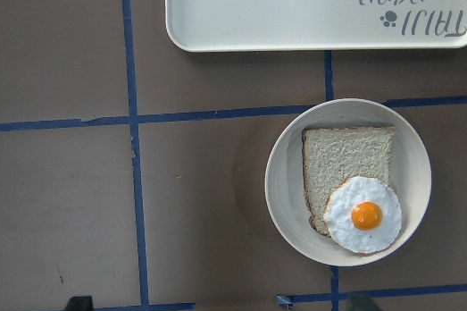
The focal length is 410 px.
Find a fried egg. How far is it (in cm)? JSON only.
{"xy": [362, 212], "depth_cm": 48.5}
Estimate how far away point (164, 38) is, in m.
0.502
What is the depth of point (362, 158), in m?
0.495
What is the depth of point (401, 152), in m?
0.505
